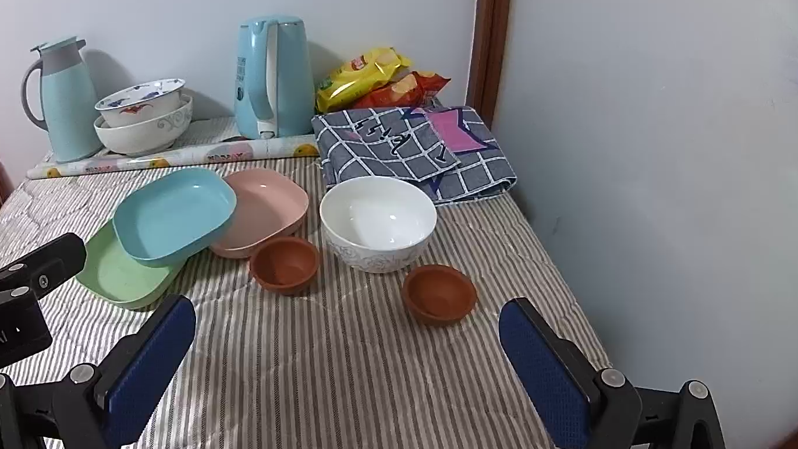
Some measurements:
Estimate the distance from the camera to the pink plate at (268, 209). Report lengths in meters. -> 0.460 m
Measure the width of the white bowl from the image. Report lengths in meters. -> 0.117 m
Quick one: depth of the blue plate at (171, 222), in meters? -> 0.384 m
How far is the green plate at (125, 273) from me, looking through this camera, in meters? -> 0.355 m
Can you measure the striped tablecloth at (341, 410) to the blue plate at (171, 222), in meters? -> 0.278 m
